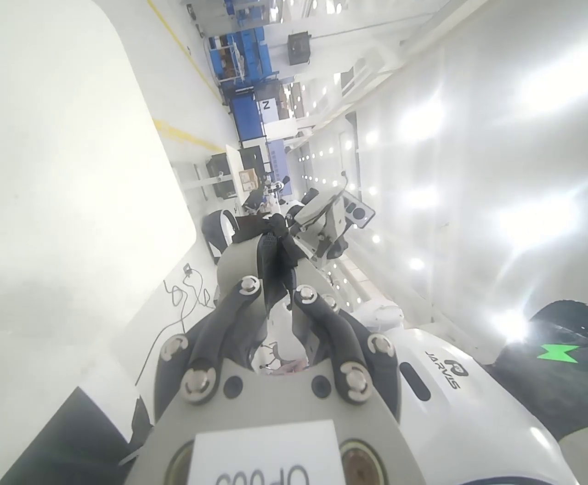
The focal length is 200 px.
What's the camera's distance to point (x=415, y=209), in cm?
476.1 centimeters
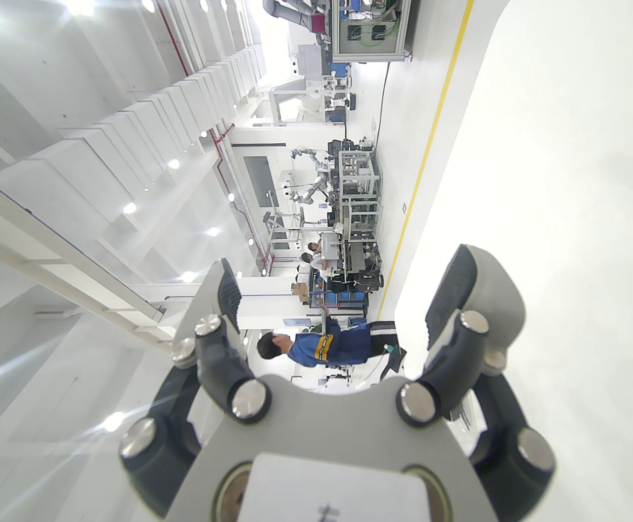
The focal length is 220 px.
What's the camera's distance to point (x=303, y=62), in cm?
538.8 centimeters
